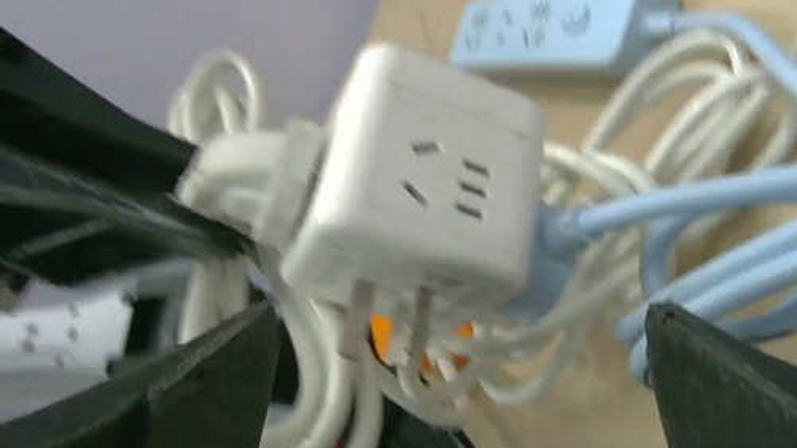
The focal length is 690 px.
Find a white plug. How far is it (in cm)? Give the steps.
Position in the image: (422, 204)
Edge pixels: (395, 296), (470, 77)
Apparent size = sqrt((470 - 395)**2 + (296 - 77)**2) = 231 px
Real size ~ 6.1 cm
Depth = focal length * real size / apparent size = 690 * 6.1 / 231 = 18.2 cm
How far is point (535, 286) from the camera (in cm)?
18.0
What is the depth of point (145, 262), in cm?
22.0
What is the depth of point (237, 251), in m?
0.20
